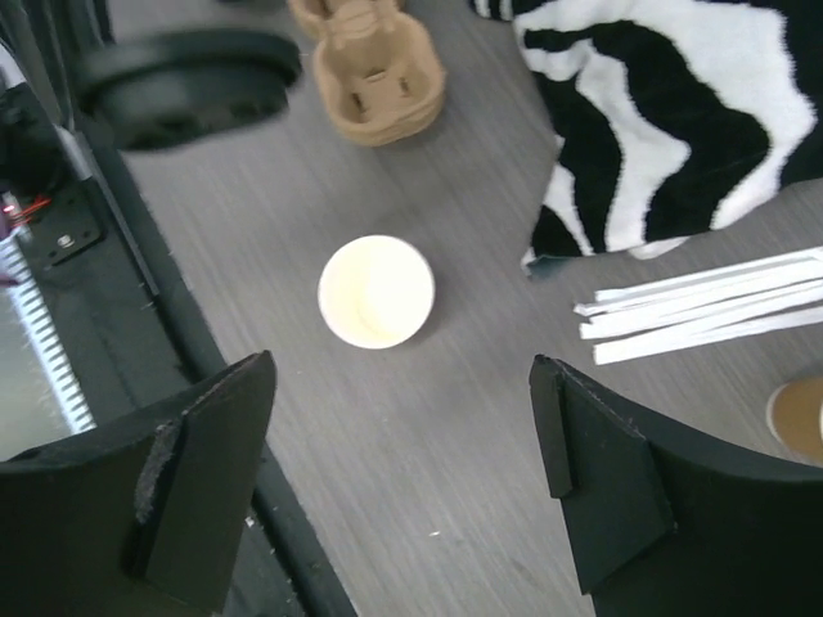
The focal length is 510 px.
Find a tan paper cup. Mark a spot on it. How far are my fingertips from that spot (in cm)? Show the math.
Where the fingertips would meet: pixel (404, 368), depth ~ 14.9 cm
Tan paper cup: pixel (376, 289), depth ~ 47.9 cm
Forward = object depth - fingertip depth = 47.9 - 14.9 = 33.0 cm
Right of the fingertips ~ -3.3 cm
Down from the fingertips ~ -3.5 cm
Total distance = sqrt(forward**2 + right**2 + down**2) = sqrt(33.0**2 + (-3.3)**2 + (-3.5)**2) = 33.3 cm
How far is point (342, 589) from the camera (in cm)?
46.0
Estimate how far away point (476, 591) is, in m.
0.45
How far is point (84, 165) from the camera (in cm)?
52.7
